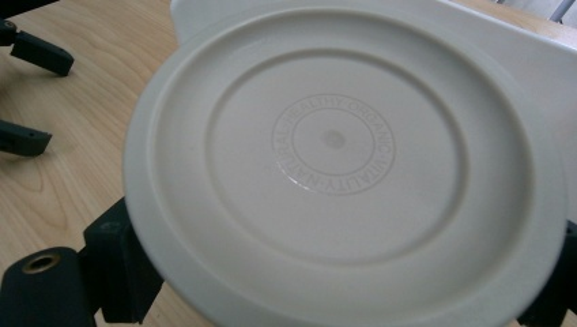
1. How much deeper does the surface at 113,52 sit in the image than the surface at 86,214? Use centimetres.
10.6 centimeters
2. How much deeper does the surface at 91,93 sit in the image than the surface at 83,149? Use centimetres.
3.7 centimeters
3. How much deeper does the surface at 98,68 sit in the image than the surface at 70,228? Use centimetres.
9.6 centimeters
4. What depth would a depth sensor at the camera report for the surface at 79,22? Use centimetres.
33.4 centimeters
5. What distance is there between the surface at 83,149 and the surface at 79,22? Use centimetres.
20.0 centimeters
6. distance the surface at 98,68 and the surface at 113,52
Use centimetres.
2.7 centimeters
